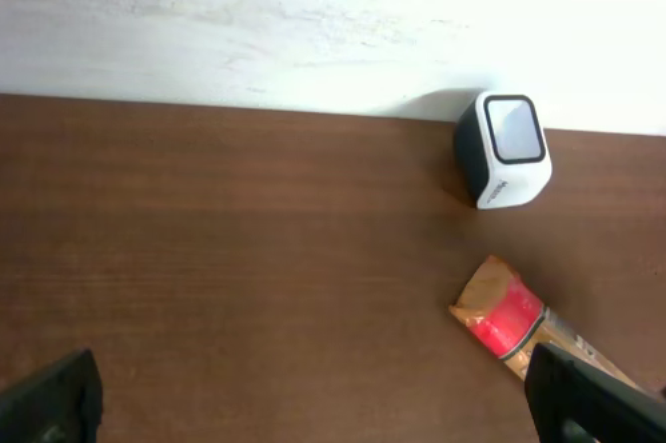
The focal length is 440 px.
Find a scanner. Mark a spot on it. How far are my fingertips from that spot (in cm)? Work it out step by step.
Where the fingertips would meet: at (312, 371), depth ≈ 9.5 cm
Scanner: at (505, 147), depth ≈ 50.1 cm
Forward = object depth − fingertip depth = 50.1 − 9.5 = 40.6 cm
Right of the fingertips ≈ 21.9 cm
Down from the fingertips ≈ -11.5 cm
Straight-line distance = √(forward² + right² + down²) = √(40.6² + 21.9² + (-11.5)²) = 47.5 cm
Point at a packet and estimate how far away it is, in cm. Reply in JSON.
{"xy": [501, 316], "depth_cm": 42.9}
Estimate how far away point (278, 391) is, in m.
0.384
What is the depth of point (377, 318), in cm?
43.8
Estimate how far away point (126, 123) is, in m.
0.495
